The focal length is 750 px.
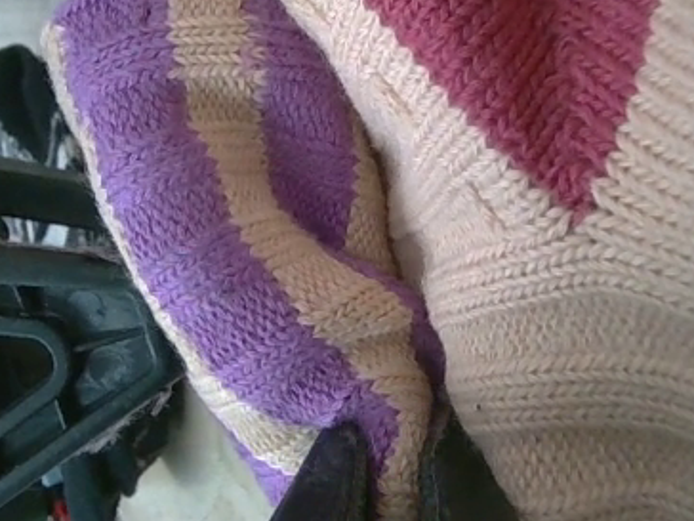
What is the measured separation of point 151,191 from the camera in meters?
0.085

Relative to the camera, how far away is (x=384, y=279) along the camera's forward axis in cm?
8.9

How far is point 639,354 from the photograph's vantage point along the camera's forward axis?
0.233ft

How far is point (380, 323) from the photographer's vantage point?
3.41 inches

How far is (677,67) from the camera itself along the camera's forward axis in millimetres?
61

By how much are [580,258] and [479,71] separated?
21mm

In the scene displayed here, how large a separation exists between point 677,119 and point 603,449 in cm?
3.4

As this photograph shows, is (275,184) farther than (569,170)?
Yes

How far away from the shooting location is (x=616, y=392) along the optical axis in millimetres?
73

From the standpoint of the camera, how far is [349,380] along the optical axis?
0.281 feet

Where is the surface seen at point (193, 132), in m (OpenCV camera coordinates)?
(-0.018, -0.015, 0.087)

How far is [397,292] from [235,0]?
40 millimetres

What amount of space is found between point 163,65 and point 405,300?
4.0 cm

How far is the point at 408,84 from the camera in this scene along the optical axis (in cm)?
7.6

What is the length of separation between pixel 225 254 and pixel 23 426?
1.50 inches

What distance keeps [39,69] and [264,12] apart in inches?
8.13

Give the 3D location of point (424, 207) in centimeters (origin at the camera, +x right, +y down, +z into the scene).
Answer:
(0.9, -0.6, 8.5)

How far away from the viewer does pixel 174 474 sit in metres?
0.256

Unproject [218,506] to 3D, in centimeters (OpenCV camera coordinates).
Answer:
(-3.6, 6.9, 21.9)
